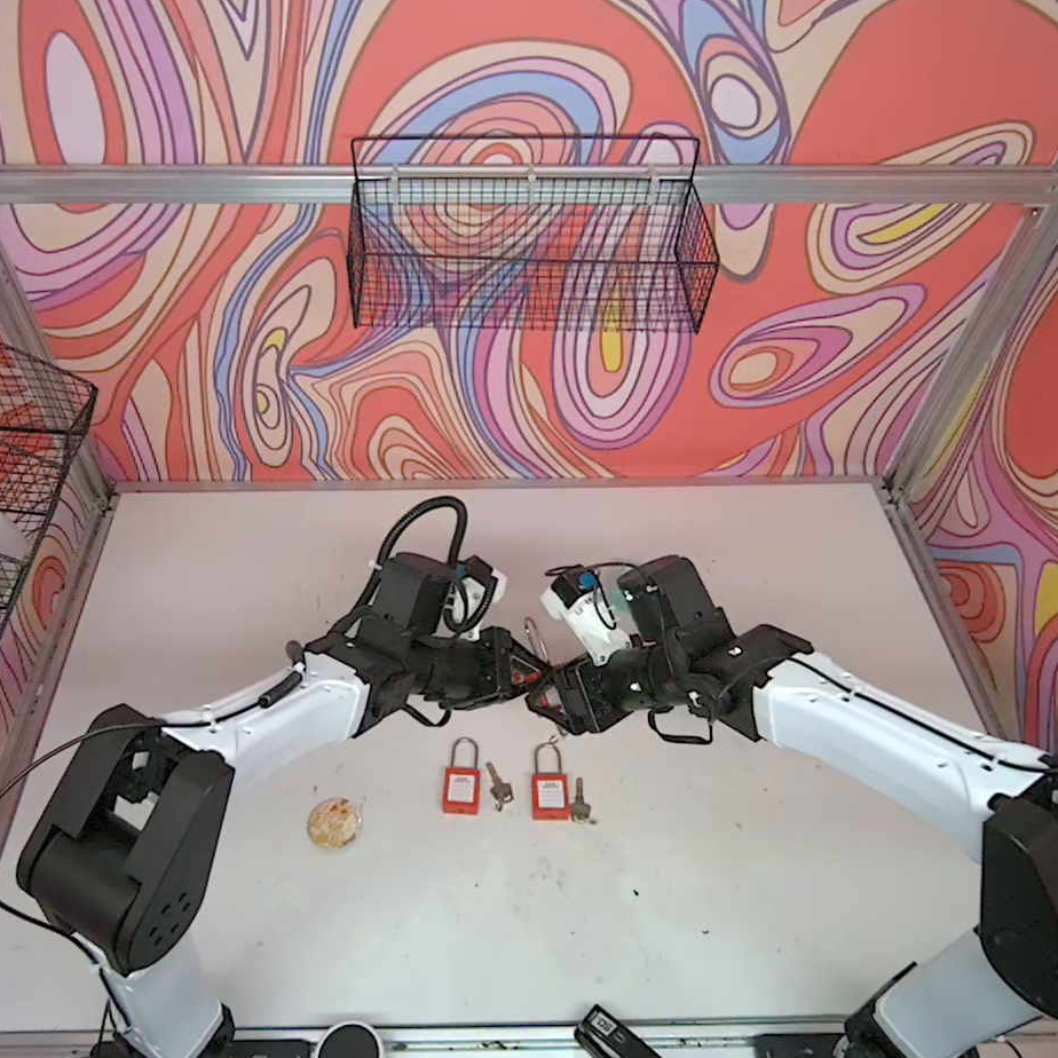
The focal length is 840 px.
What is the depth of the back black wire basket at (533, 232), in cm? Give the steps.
Opposite edges: (533, 134), (533, 331)
Real size: about 23.8 cm
Size in pixels = 331 - 134 = 197 px
Depth = focal length * real size / size in pixels = 840 * 23.8 / 197 = 101.5 cm
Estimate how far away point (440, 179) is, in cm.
90.6
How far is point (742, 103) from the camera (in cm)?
89.4
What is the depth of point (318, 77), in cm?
87.0
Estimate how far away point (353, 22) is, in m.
0.838
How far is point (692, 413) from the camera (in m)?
1.195
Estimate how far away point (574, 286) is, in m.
1.057
